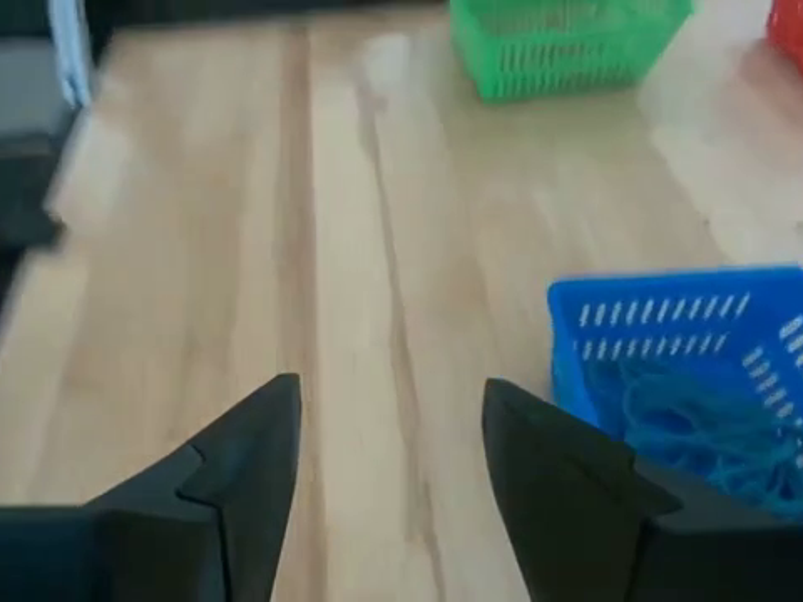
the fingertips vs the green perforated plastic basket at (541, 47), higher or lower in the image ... lower
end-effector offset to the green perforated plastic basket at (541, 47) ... 12.2 cm to the right; 8.9 cm up; 30.8 cm forward
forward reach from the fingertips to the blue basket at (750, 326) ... 13.1 cm
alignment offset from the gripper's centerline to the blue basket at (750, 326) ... 17.5 cm to the right; 4.1 cm down
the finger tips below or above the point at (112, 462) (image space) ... above
